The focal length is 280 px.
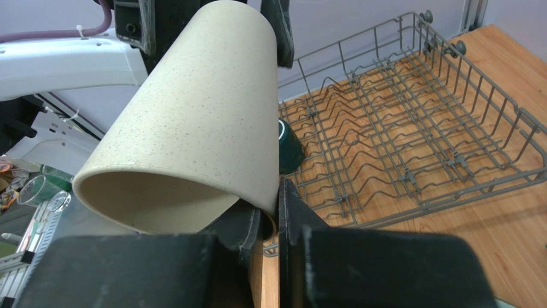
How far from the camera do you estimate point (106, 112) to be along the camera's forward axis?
759 millimetres

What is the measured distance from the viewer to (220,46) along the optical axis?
0.458ft

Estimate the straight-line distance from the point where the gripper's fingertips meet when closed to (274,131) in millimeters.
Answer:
32

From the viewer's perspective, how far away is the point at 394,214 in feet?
1.446

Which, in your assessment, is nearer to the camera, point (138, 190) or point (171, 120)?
point (171, 120)

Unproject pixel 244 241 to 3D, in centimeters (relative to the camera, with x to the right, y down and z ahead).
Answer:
(-0.6, 2.2, 6.8)

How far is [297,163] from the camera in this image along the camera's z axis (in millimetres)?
573

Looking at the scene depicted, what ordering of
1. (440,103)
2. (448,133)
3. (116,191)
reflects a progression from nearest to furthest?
(116,191)
(448,133)
(440,103)

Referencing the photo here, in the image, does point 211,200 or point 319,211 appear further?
point 319,211

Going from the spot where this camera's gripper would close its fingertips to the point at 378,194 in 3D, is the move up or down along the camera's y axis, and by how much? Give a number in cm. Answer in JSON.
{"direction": "down", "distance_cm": 5.7}

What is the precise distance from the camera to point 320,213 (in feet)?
1.685

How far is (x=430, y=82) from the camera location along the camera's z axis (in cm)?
58.2

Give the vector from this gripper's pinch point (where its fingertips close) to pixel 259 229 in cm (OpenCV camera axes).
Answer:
(-0.3, 0.8, -5.9)

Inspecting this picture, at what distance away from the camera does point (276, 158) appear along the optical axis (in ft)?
0.415

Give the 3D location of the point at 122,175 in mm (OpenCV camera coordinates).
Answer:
(-71, 11, 132)

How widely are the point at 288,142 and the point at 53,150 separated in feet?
1.226

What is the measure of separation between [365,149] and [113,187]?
19.84 inches

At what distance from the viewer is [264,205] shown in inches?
4.03

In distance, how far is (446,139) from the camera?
1.600 ft

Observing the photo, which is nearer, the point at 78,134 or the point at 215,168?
the point at 215,168

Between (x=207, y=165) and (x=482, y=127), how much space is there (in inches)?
22.51

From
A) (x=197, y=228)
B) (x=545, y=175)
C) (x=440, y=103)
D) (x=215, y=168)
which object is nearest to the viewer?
(x=215, y=168)

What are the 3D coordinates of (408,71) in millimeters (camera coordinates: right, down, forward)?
(318, -187, 627)

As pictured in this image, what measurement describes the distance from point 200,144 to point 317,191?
0.465 metres

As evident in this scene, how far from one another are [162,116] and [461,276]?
0.322 feet

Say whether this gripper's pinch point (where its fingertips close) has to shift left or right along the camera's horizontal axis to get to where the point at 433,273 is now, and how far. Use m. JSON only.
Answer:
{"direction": "right", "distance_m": 0.019}

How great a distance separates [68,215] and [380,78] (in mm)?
917
